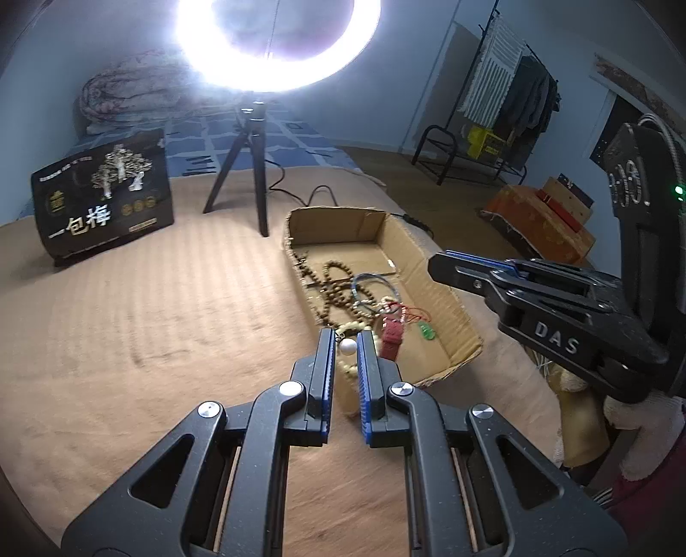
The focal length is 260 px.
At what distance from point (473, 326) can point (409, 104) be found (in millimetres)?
2110

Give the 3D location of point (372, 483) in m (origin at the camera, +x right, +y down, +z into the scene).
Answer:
(0.027, 0.204, 0.190)

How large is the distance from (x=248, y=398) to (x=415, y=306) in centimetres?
25.1

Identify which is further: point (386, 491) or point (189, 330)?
point (189, 330)

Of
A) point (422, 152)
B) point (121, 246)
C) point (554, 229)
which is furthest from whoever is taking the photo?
point (422, 152)

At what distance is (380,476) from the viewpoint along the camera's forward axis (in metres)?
0.196

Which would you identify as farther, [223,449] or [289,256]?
[289,256]

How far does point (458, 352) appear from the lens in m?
0.301

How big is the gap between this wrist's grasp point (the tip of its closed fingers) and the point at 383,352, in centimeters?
12.5

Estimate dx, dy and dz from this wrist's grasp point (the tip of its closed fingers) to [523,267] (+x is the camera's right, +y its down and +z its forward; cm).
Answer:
(11.4, -3.7, 1.0)

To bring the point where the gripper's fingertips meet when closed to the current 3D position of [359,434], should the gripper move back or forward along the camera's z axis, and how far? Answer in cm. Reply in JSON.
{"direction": "forward", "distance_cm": 9.6}

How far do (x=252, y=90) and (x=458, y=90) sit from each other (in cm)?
234.9

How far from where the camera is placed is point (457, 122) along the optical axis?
6.451 ft

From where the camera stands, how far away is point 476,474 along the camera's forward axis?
49 millimetres

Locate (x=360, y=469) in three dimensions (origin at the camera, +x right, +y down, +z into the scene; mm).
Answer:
(16, 190, 199)

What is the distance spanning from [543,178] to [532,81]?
124.5 centimetres

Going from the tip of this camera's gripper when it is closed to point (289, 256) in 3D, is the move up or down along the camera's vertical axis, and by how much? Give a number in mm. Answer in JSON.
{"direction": "up", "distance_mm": 51}

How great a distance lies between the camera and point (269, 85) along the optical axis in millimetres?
285

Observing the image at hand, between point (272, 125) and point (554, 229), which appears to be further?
point (554, 229)

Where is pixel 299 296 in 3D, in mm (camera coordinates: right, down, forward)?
(-54, 32, 317)

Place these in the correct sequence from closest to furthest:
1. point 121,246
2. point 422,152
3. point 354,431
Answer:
point 354,431
point 121,246
point 422,152

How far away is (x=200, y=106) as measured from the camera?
801 mm

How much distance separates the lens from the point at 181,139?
25.08 inches

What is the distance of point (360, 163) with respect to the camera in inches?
66.09

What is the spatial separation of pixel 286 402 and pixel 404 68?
219.0 cm

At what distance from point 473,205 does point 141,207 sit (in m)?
1.903

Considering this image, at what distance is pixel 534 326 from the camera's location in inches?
3.36
